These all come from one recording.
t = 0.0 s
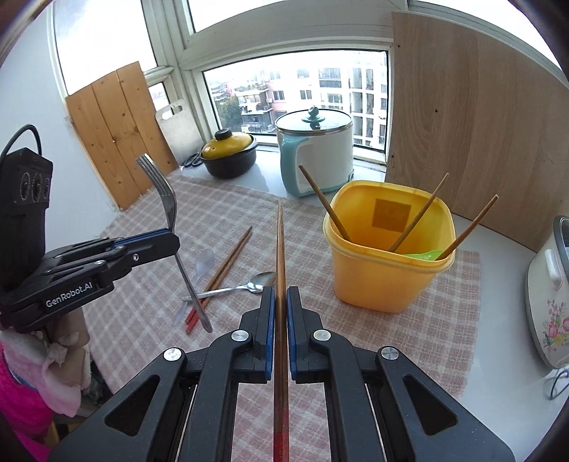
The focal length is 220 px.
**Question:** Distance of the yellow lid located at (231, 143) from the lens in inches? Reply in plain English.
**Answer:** I'd say 20.9 inches.

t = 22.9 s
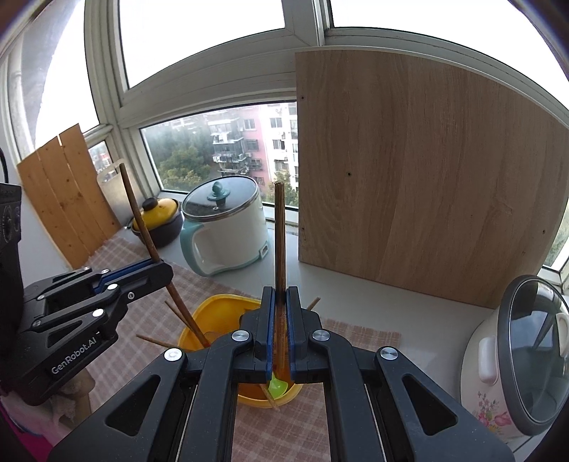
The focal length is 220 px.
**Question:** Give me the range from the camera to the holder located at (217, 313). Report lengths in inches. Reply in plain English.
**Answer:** About 10.4 inches.

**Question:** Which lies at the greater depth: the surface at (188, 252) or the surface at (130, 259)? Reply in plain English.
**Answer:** The farther one is the surface at (130, 259).

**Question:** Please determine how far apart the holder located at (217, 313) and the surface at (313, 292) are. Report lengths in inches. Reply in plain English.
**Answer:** I get 8.1 inches.

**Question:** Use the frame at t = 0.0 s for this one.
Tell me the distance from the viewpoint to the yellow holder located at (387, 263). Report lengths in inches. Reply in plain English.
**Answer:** I'd say 7.0 inches.

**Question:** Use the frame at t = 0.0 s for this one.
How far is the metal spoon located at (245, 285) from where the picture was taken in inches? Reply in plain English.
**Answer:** It's 13.4 inches away.

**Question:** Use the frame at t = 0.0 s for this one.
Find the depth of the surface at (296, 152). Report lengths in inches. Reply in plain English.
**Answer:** It's roughly 15.0 inches from the lens.

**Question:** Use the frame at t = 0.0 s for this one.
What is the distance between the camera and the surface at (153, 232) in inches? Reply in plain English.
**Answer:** That's 6.1 inches.

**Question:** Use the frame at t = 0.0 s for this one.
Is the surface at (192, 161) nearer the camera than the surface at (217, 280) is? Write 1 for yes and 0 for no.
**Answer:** 0

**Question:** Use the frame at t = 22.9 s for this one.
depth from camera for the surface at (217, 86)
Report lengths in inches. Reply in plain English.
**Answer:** 14.3 inches.

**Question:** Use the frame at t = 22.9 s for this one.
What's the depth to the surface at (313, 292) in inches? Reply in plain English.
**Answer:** Maybe 16.1 inches.

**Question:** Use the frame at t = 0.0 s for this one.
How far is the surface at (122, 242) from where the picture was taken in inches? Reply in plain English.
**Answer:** I'd say 5.3 inches.

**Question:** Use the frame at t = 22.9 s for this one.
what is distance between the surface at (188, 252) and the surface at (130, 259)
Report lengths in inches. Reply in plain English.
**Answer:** I get 12.3 inches.

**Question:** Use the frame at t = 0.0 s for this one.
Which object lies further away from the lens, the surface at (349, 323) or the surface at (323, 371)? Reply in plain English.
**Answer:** The surface at (349, 323) is further.

